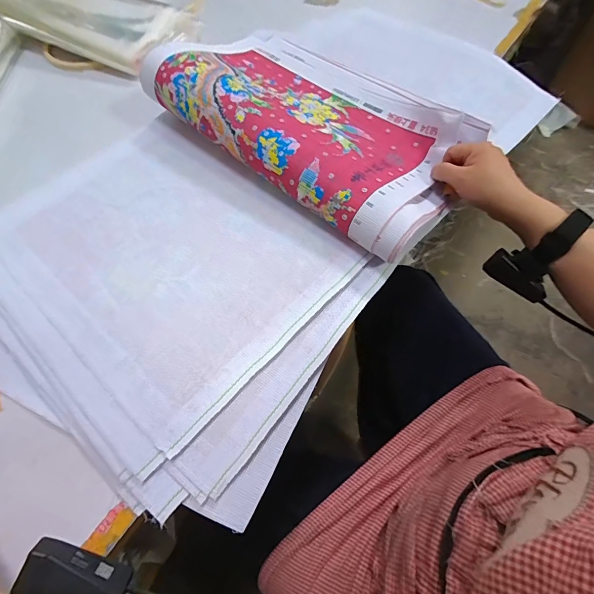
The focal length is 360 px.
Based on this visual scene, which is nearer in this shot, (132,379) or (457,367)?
(132,379)

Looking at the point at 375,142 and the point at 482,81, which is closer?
the point at 375,142

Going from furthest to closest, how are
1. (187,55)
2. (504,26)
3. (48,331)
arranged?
(504,26) → (187,55) → (48,331)

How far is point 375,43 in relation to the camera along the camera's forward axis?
2.115 feet

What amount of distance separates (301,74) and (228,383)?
0.50m

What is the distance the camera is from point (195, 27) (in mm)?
733

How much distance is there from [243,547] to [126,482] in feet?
2.00

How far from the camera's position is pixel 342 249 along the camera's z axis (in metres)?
0.44

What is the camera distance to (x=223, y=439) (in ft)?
1.11

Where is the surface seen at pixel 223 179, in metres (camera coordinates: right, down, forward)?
(-0.102, -0.162, 0.504)

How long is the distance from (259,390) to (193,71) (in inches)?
16.72

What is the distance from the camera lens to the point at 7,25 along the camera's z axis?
26.16 inches

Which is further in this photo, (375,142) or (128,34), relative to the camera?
(128,34)

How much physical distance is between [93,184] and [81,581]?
455 mm

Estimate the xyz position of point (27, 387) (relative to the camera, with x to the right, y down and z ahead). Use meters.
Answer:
(-0.281, 0.094, 0.372)

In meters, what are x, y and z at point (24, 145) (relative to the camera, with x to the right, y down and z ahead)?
(-0.432, -0.240, 0.575)

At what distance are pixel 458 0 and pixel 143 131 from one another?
2.400ft

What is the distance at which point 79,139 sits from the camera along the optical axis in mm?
562

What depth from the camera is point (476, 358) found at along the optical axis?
0.52 metres

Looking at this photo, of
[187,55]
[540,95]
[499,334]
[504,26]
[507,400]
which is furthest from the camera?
[499,334]

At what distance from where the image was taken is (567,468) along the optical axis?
0.25 meters

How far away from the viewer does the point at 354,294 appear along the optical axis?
414 mm

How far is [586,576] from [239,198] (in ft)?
1.53
